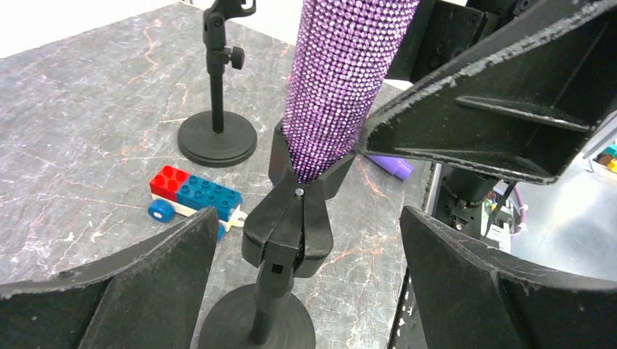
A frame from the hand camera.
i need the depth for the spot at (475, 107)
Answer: I'd estimate 10.8 cm.
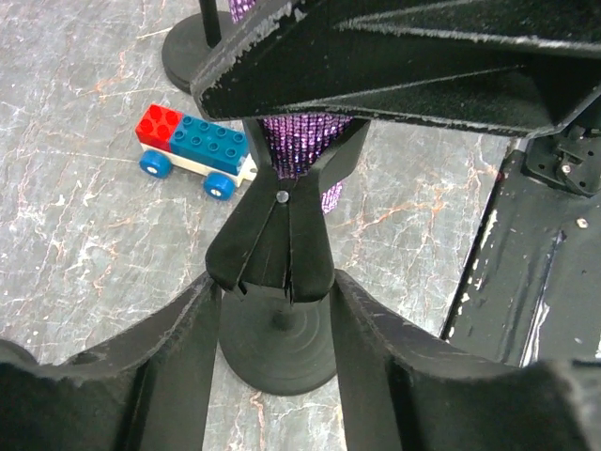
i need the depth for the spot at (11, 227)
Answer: I'd estimate 34.4 cm.
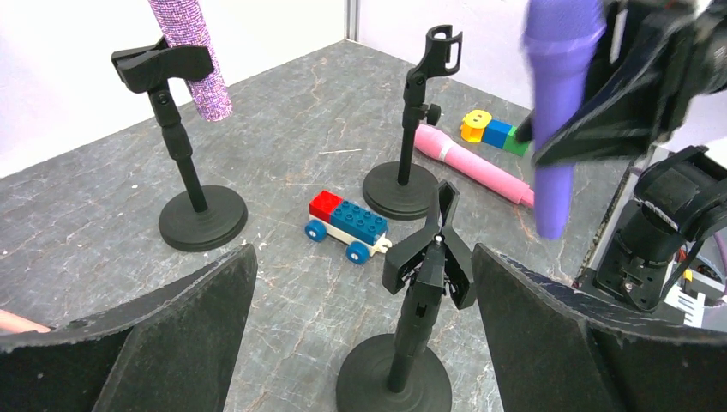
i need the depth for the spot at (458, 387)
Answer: I'd estimate 36.2 cm.
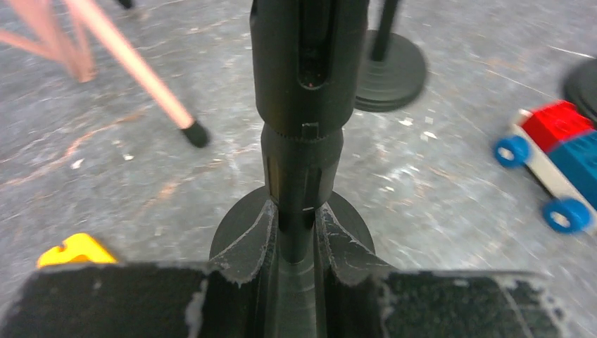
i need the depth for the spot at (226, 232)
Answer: I'd estimate 20.4 cm.
